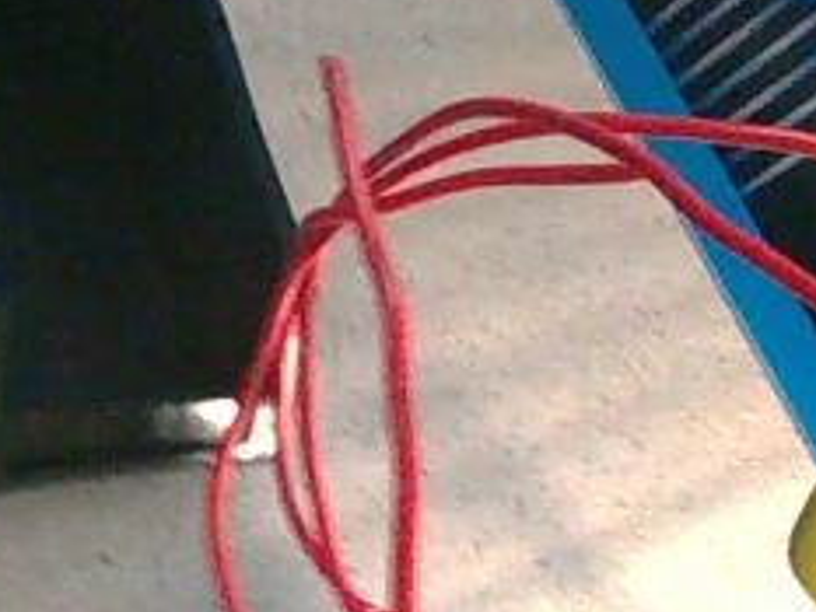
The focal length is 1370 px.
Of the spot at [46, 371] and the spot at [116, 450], the spot at [46, 371] is lower.
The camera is forty-one centimetres above the table.
